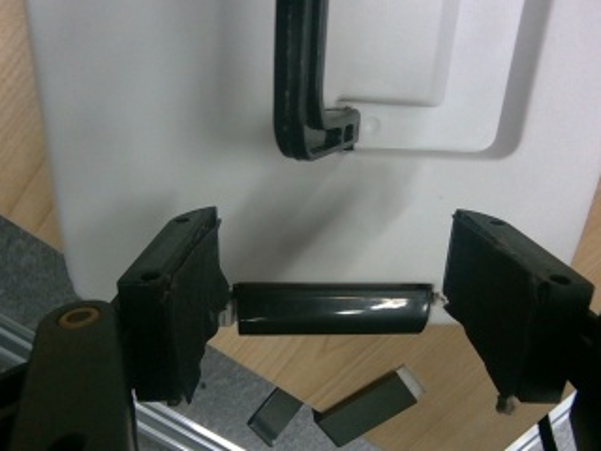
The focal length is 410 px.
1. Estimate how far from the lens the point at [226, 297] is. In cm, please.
About 12.9 cm.
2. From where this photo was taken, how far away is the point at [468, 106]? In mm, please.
128 mm.
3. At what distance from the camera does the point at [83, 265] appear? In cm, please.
Close to 13.1 cm.
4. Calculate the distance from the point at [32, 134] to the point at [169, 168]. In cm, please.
It comes to 5.4 cm.
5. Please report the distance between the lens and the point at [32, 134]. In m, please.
Close to 0.136 m.
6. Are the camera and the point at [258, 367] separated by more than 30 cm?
nope
